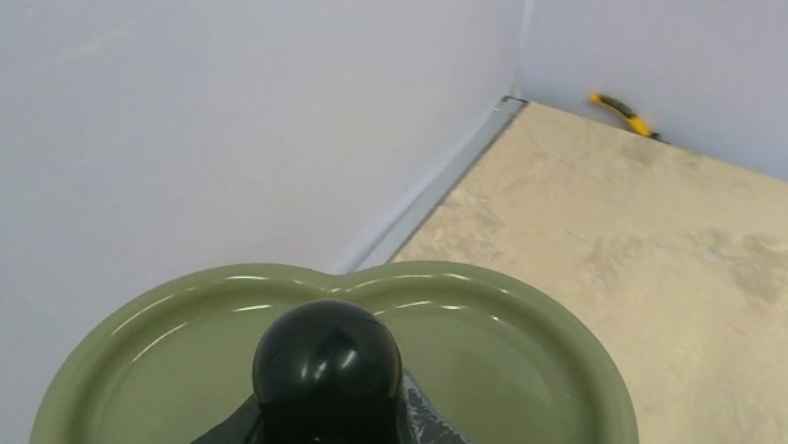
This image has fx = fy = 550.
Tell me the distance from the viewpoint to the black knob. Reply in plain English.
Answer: It's roughly 0.106 meters from the lens.
